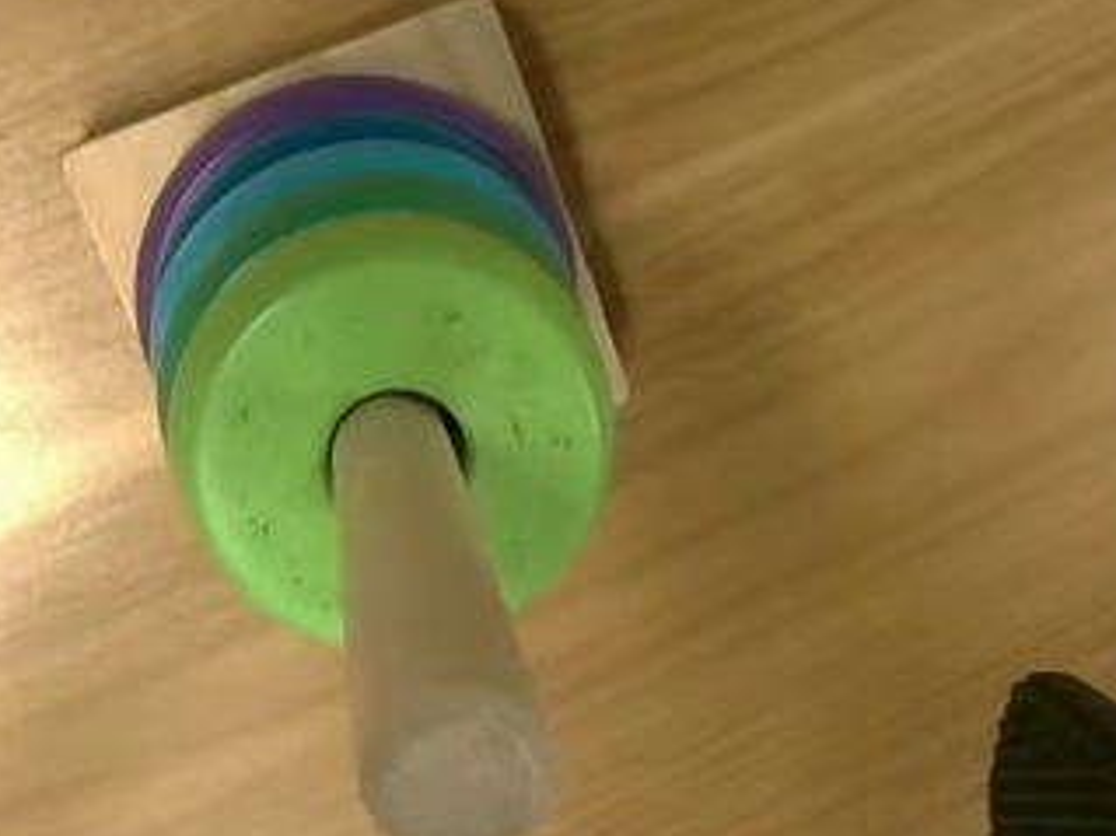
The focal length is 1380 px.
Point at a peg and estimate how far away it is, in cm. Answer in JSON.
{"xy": [414, 606], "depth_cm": 11.7}
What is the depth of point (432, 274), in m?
0.16
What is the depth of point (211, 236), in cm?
19.0
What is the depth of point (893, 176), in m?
0.28
